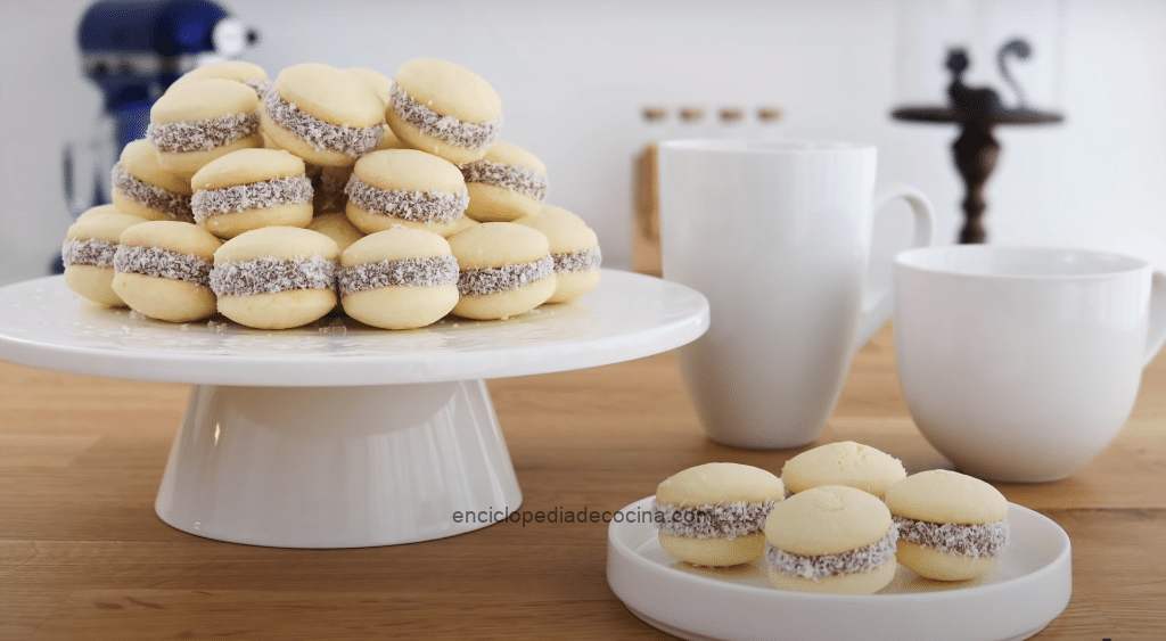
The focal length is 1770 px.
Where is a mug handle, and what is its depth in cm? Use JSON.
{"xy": [921, 239], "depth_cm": 83.9}
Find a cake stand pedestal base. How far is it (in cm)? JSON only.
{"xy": [337, 463], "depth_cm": 67.0}
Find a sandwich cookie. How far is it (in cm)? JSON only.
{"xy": [830, 542], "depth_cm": 57.3}
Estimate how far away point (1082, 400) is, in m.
0.720
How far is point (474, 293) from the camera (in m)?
0.667
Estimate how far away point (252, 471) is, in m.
0.673
